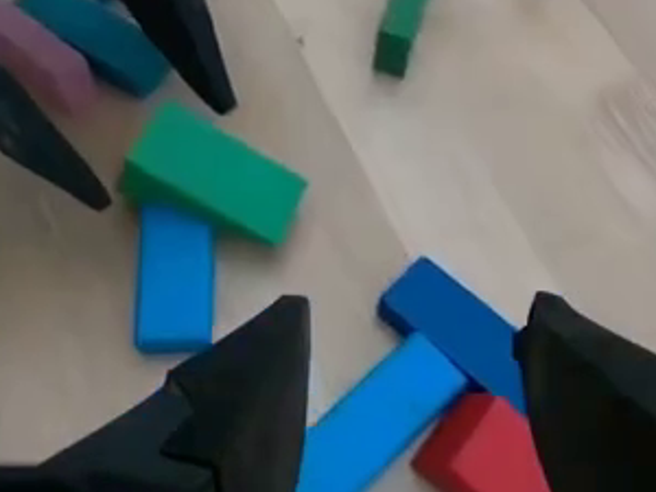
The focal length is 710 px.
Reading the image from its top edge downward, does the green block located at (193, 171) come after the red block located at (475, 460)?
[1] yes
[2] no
[2] no
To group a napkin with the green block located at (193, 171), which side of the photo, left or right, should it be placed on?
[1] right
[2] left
[2] left
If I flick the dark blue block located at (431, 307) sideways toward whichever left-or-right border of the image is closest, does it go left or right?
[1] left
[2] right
[2] right
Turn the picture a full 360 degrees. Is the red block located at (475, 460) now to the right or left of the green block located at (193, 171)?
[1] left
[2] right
[2] right
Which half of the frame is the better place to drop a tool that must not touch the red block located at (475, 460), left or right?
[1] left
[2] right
[1] left
